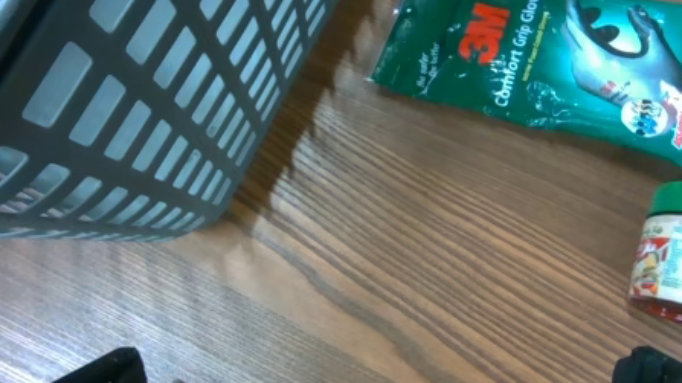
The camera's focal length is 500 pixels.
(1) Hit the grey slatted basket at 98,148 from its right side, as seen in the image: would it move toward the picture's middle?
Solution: no
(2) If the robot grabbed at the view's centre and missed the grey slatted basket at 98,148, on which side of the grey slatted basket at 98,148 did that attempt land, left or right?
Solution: right
